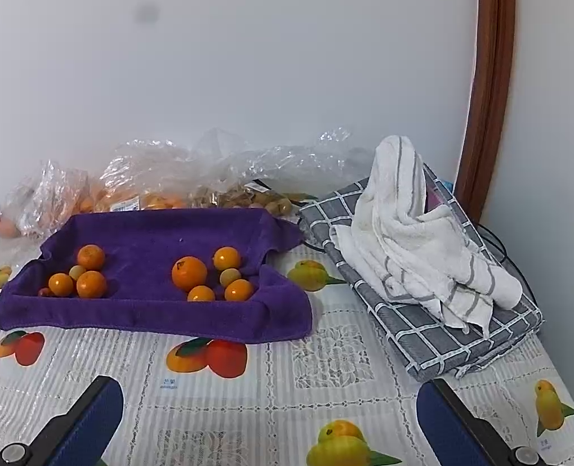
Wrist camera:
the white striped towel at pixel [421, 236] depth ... 36.8cm
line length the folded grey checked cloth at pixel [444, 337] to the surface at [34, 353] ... 45.9cm
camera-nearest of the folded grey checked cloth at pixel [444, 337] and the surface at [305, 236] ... the folded grey checked cloth at pixel [444, 337]
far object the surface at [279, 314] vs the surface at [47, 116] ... the surface at [47, 116]
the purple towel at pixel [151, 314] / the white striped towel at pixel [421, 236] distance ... 30.8cm
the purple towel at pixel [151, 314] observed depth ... 34.2cm
